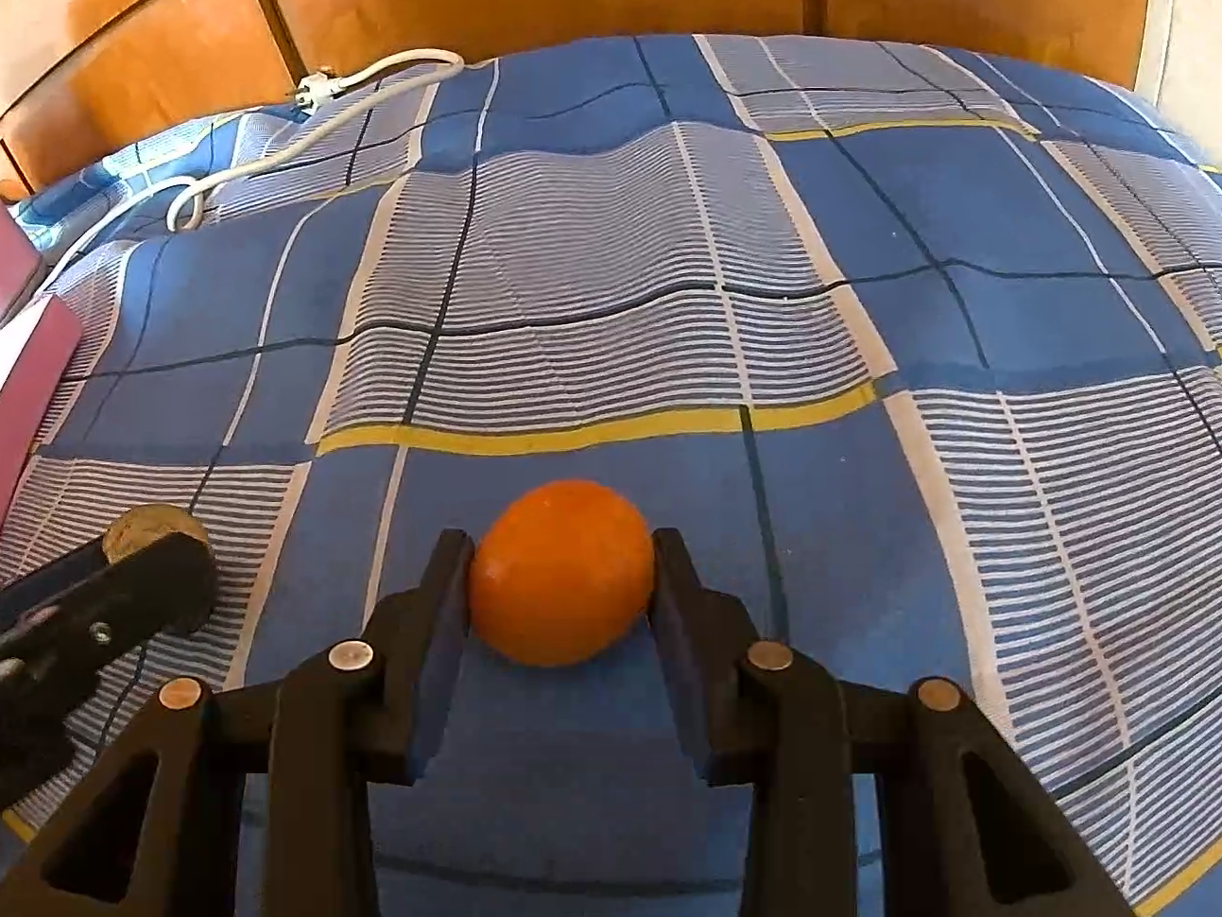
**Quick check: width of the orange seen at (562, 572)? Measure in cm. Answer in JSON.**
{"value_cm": 3.2}

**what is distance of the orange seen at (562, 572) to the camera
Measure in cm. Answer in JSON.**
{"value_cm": 10.0}

